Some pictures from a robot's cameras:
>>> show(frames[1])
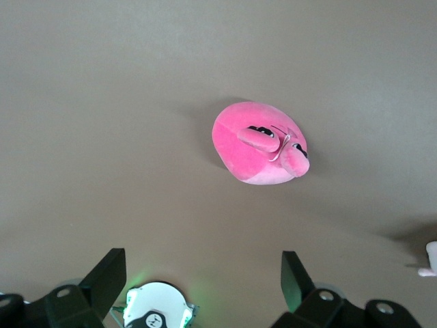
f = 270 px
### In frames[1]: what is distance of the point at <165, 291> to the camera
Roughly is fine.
69 cm

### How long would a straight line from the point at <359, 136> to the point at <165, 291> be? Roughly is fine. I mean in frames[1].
60 cm

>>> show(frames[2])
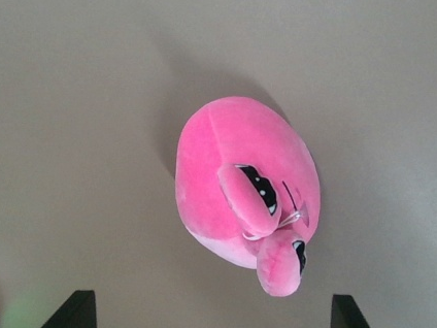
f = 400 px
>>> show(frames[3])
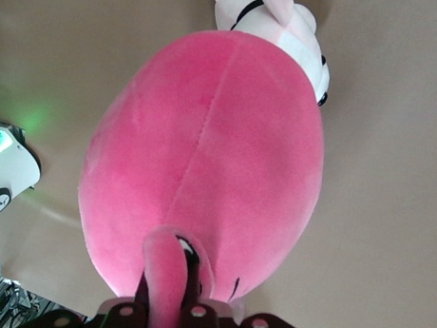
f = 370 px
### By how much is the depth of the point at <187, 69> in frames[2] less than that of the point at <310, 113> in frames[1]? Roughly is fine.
9 cm

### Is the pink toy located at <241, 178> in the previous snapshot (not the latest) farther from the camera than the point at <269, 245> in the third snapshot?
yes

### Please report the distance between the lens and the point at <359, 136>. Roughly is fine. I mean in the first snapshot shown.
56 cm

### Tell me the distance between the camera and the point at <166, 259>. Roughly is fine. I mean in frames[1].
68 cm

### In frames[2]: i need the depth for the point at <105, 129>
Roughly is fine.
50 cm

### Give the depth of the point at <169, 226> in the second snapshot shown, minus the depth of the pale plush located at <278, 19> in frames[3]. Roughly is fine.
20 cm

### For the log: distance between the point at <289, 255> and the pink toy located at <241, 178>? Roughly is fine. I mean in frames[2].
7 cm

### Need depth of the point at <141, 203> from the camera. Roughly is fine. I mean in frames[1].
64 cm

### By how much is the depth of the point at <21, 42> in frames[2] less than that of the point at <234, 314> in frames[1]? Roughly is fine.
23 cm

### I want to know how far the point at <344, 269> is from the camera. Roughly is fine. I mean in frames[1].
66 cm

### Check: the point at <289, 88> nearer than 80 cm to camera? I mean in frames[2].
yes

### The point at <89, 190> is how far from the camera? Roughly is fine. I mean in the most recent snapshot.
18 cm

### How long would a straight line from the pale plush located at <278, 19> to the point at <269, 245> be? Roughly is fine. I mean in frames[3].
23 cm

